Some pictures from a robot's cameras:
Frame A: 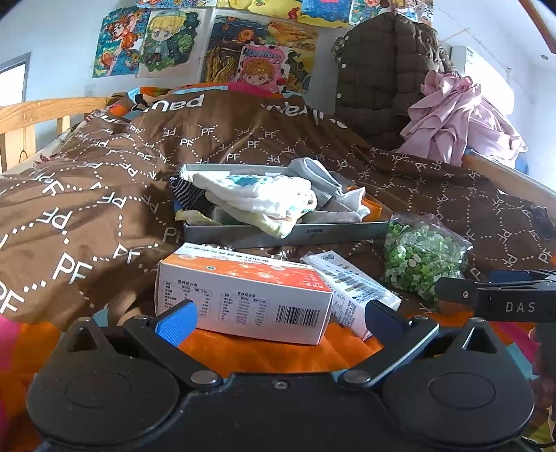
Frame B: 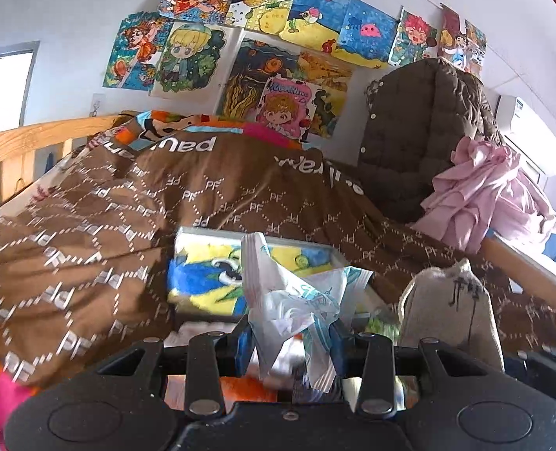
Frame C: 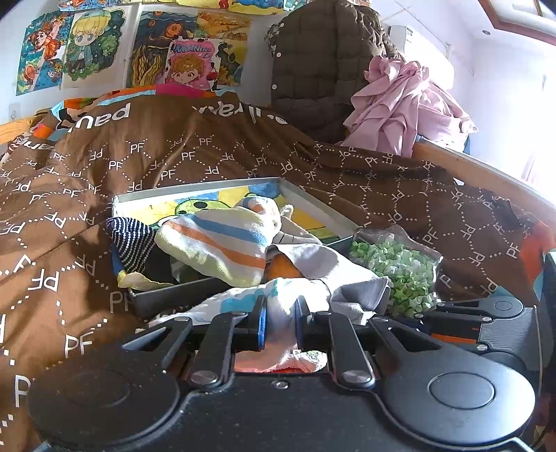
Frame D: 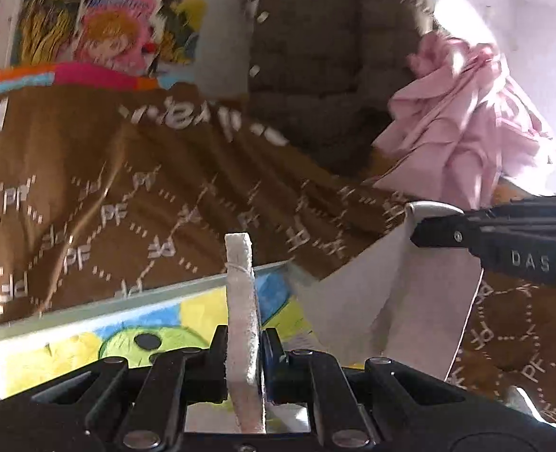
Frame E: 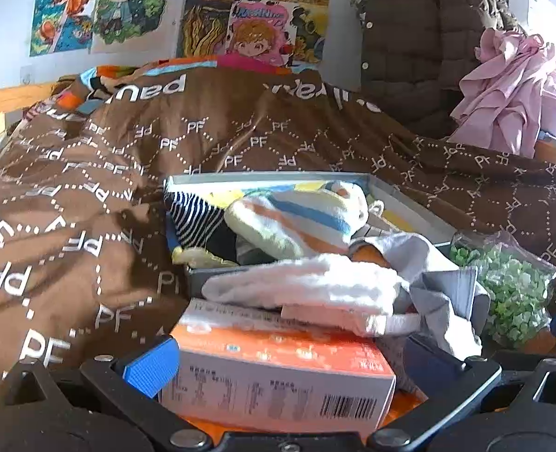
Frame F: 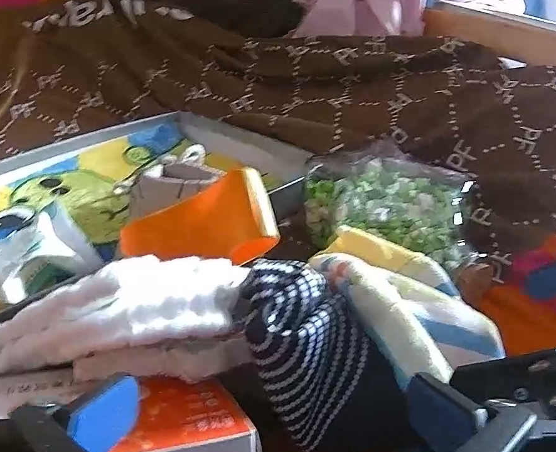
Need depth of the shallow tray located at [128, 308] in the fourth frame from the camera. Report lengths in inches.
11.9 in from the camera.
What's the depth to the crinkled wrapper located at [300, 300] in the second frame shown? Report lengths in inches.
5.3 in or so.
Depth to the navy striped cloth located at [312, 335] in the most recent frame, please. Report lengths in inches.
6.9 in.
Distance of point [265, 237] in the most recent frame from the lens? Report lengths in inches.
About 9.2 in from the camera.
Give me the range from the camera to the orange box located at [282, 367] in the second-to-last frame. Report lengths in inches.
Looks like 6.5 in.
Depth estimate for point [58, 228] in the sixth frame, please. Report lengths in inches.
I'd estimate 12.3 in.
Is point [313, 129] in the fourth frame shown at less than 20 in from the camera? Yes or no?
no
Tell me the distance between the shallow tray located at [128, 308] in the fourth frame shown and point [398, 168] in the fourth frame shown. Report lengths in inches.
About 18.5 in, straight-line.
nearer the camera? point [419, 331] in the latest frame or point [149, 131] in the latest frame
Pretty sure it's point [419, 331] in the latest frame.
